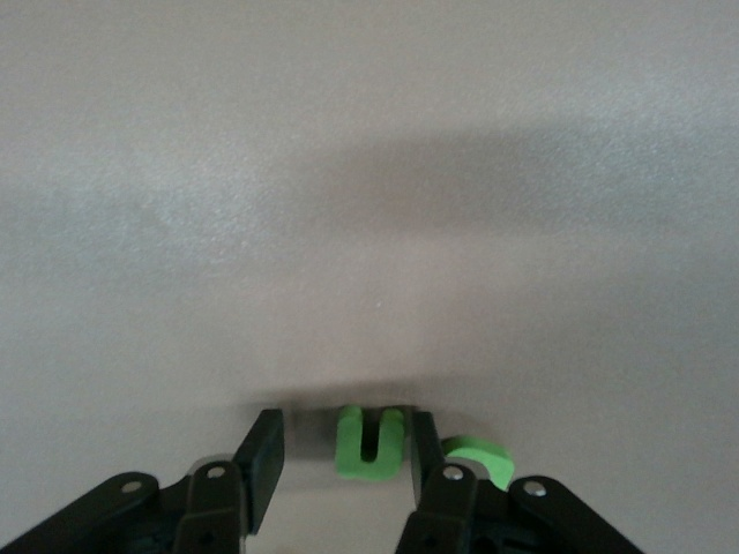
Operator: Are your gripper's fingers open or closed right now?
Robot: My gripper is open, with a clear gap between its two black fingers.
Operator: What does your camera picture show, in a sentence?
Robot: It shows a mostly bare, light grey surface with two black gripper fingers and small bright green pieces near the bottom edge.
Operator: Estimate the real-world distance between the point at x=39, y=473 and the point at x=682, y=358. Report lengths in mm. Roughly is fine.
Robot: 238
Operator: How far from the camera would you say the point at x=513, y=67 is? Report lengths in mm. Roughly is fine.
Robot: 137
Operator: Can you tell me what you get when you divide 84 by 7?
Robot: 84 divided by 7 is 12.
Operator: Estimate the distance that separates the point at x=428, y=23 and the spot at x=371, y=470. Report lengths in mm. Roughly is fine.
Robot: 147
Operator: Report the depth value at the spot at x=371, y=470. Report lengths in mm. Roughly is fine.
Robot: 155
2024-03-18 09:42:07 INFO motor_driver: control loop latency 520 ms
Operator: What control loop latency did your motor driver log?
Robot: The logged control loop latency was 520 ms.
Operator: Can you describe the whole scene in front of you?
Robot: I see a plain, pale grey surface with soft patches of light and shadow across it. At the bottom, my two black gripper fingers reach into view, with a green U-shaped piece between them and a curved green piece by the right finger.
